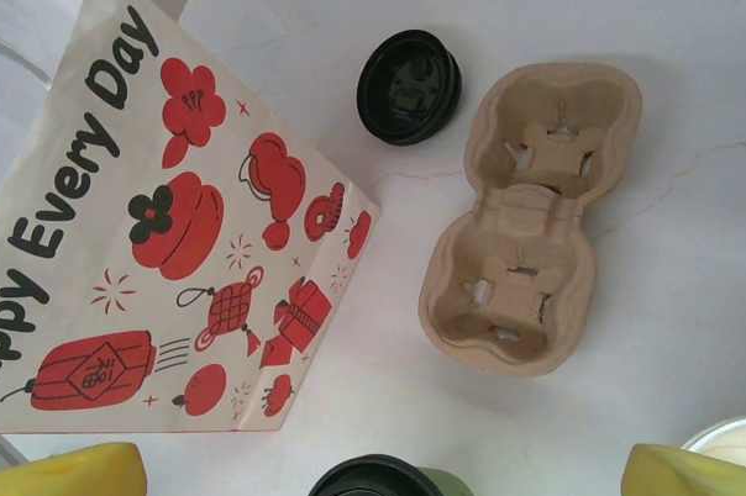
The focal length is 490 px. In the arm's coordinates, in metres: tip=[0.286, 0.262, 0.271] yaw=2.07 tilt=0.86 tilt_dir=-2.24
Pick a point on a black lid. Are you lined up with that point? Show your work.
Black lid: at (410, 79)
Where the gripper would land if it went straight down: (548, 456)
Gap right in the image: about -0.079 m
Gap up in the image: about 0.308 m
Image right, in the arm's axes = (cos(yaw), sin(yaw)) = (cos(2.07), sin(2.07)) = (-0.479, 0.878)
Image up, in the arm's axes = (-sin(yaw), cos(yaw)) = (-0.878, -0.479)
Move = gap right * image right + gap up * image up = -0.079 * (-0.479, 0.878) + 0.308 * (-0.878, -0.479) = (-0.233, -0.217) m
Goal = tip + move = (0.286, 0.262) + (-0.233, -0.217) = (0.053, 0.045) m
Distance to move = sqrt((-0.233)^2 + (-0.217)^2) = 0.318 m
Lined up (within 0.02 m)? 0.318 >= 0.02, so no
